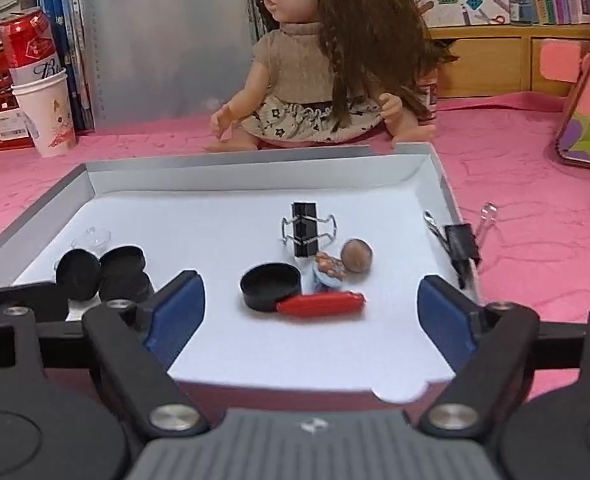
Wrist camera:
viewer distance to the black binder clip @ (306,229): 29cm
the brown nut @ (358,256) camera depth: 27cm
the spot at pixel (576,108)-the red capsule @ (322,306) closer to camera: the red capsule @ (322,306)
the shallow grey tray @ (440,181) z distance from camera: 31cm
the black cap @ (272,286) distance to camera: 26cm
